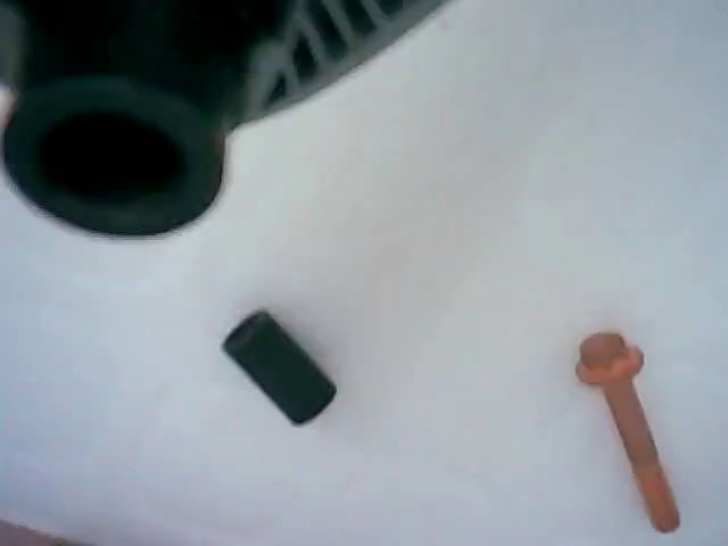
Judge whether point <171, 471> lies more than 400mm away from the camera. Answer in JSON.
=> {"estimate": false}
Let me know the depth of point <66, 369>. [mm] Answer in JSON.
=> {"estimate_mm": 305}
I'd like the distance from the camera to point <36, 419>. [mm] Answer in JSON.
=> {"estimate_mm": 292}
